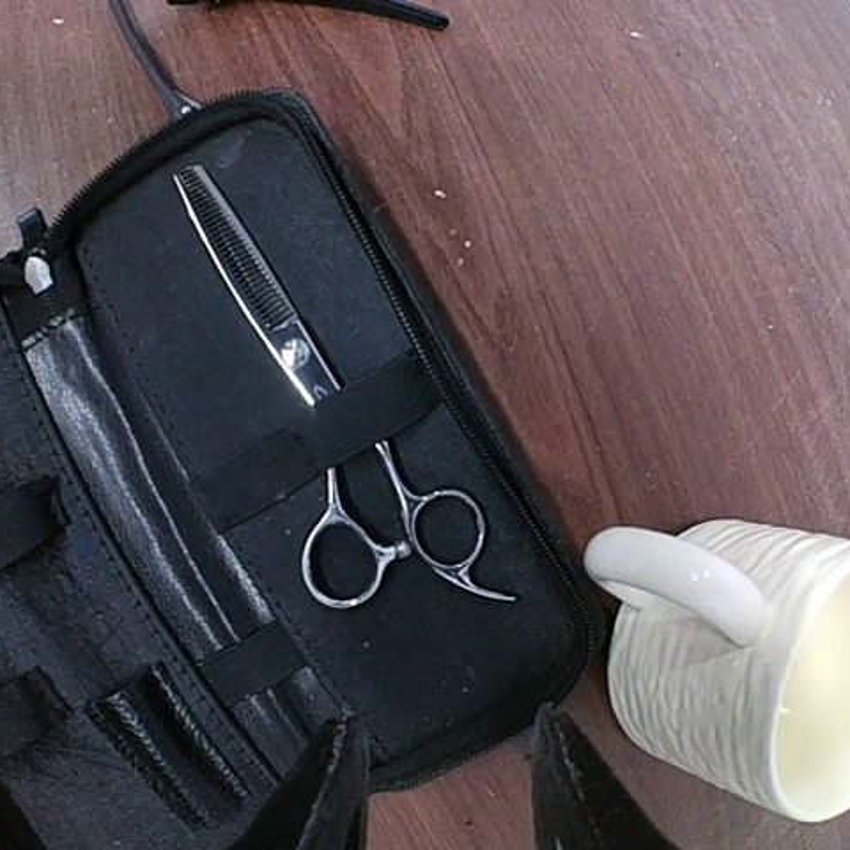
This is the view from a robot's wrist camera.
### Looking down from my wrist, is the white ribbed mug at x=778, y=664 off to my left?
No.

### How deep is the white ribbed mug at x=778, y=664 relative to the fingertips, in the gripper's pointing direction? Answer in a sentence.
The gripper's remaining advance to be level with the white ribbed mug at x=778, y=664 is 35 mm.

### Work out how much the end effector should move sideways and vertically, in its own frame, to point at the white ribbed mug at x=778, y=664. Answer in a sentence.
In the gripper's frame, pointing the fingers straight at the white ribbed mug at x=778, y=664 calls for a shift of 89 mm right and 27 mm down.

